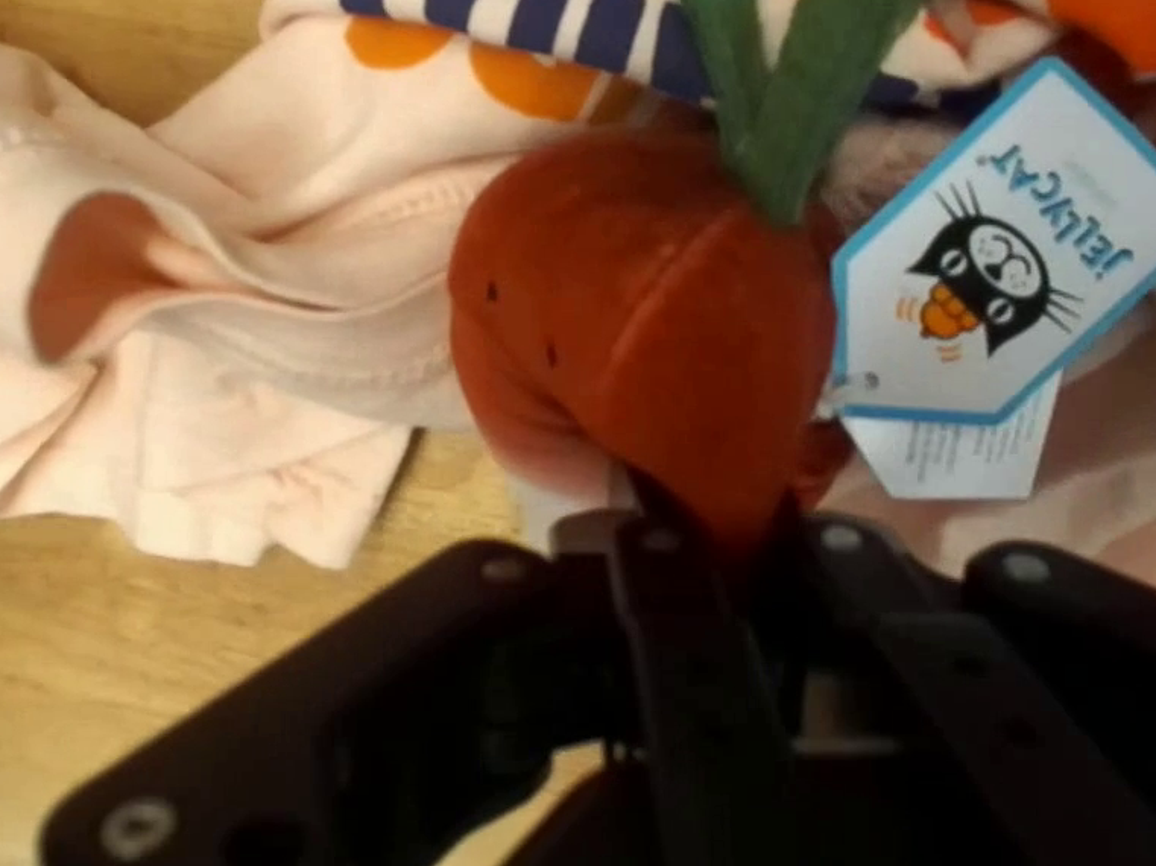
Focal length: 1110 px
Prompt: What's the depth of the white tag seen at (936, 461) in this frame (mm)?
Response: 166mm

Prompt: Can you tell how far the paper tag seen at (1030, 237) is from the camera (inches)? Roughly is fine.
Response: 6in

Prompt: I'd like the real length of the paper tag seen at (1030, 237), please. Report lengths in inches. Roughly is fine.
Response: 2in

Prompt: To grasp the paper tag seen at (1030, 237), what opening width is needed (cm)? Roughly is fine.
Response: 3cm

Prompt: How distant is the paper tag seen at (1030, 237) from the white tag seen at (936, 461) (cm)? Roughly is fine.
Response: 4cm

